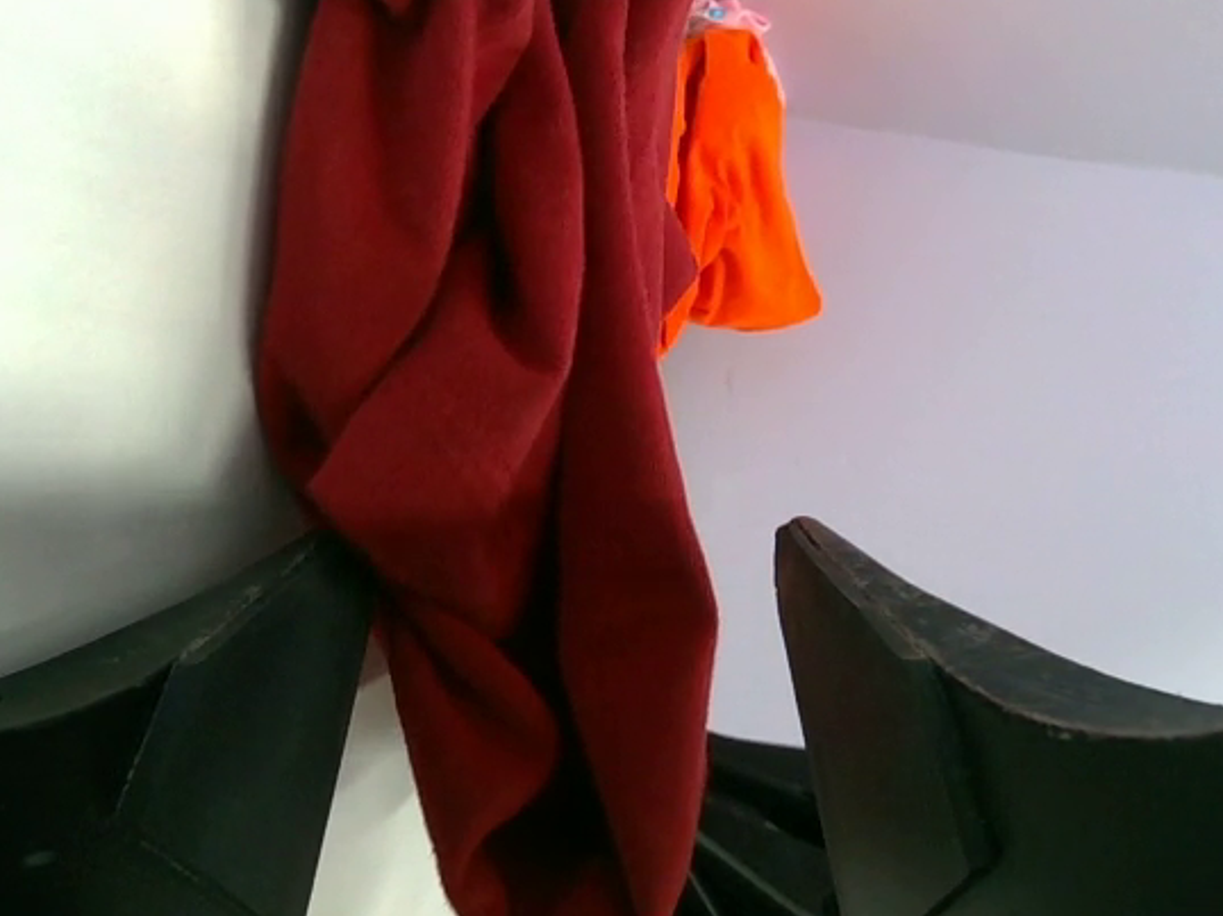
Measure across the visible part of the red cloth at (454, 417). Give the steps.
Real size ≈ 6.4 cm
Endpoints: (261, 416), (666, 420)
Apparent size = √((666 − 261)² + (420 − 416)²) = 405 px
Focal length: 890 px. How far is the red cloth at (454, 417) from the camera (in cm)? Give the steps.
Depth = focal length × real size / apparent size = 890 × 6.4 / 405 = 14.1 cm
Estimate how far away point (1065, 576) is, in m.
0.79
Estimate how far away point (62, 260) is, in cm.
8.9
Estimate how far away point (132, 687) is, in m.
0.08
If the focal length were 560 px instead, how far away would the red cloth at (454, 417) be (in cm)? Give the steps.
Depth = focal length × real size / apparent size = 560 × 6.4 / 405 = 8.8 cm
